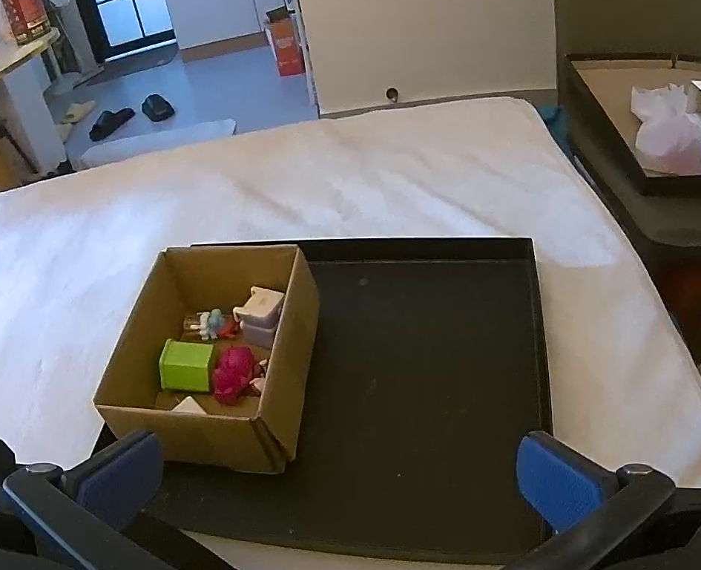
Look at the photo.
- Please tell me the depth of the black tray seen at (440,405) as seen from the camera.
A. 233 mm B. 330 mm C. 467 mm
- C. 467 mm
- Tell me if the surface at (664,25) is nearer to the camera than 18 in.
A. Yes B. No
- B. No
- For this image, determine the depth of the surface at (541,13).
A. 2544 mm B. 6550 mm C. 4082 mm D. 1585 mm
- D. 1585 mm
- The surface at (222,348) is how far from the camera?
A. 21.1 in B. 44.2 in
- A. 21.1 in
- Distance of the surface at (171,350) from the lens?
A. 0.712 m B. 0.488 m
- B. 0.488 m
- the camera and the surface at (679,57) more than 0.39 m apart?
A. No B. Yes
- B. Yes
